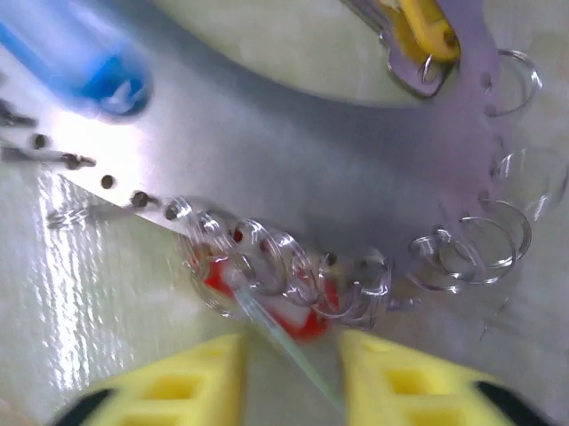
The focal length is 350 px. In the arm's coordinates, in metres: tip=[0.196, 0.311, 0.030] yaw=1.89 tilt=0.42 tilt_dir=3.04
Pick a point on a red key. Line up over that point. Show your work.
Red key: at (300, 321)
Spot straight below the gripper: (284, 329)
Gap right in the image: about 0.005 m
Gap up in the image: about 0.003 m
Image right, in the arm's axes = (cos(yaw), sin(yaw)) = (cos(1.89), sin(1.89)) = (-0.314, 0.949)
Image up, in the arm's axes = (-sin(yaw), cos(yaw)) = (-0.949, -0.314)
Move = gap right * image right + gap up * image up = 0.005 * (-0.314, 0.949) + 0.003 * (-0.949, -0.314) = (-0.004, 0.004) m
Target = tip + move = (0.196, 0.311) + (-0.004, 0.004) = (0.192, 0.315) m
Distance to move = sqrt((-0.004)^2 + 0.004^2) = 0.006 m
Lined up before moving (within 0.02 m)? 0.006 < 0.02, so yes
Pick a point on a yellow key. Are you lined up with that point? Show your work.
Yellow key: at (418, 22)
Spot straight below the gripper: (284, 329)
Gap right in the image: about 0.045 m
Gap up in the image: about 0.095 m
Image right, in the arm's axes = (cos(yaw), sin(yaw)) = (cos(1.89), sin(1.89)) = (-0.314, 0.949)
Image up, in the arm's axes = (-sin(yaw), cos(yaw)) = (-0.949, -0.314)
Move = gap right * image right + gap up * image up = 0.045 * (-0.314, 0.949) + 0.095 * (-0.949, -0.314) = (-0.104, 0.013) m
Target = tip + move = (0.196, 0.311) + (-0.104, 0.013) = (0.092, 0.324) m
Distance to move = sqrt((-0.104)^2 + 0.013^2) = 0.105 m
Lined up (within 0.02 m)? 0.105 >= 0.02, so no
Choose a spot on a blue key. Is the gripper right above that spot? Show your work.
Blue key: at (102, 75)
Spot straight below the gripper: (284, 329)
Gap right in the image: about -0.046 m
Gap up in the image: about 0.073 m
Image right, in the arm's axes = (cos(yaw), sin(yaw)) = (cos(1.89), sin(1.89)) = (-0.314, 0.949)
Image up, in the arm's axes = (-sin(yaw), cos(yaw)) = (-0.949, -0.314)
Move = gap right * image right + gap up * image up = -0.046 * (-0.314, 0.949) + 0.073 * (-0.949, -0.314) = (-0.055, -0.067) m
Target = tip + move = (0.196, 0.311) + (-0.055, -0.067) = (0.141, 0.244) m
Distance to move = sqrt((-0.055)^2 + (-0.067)^2) = 0.087 m
Lined up (within 0.02 m)? 0.087 >= 0.02, so no
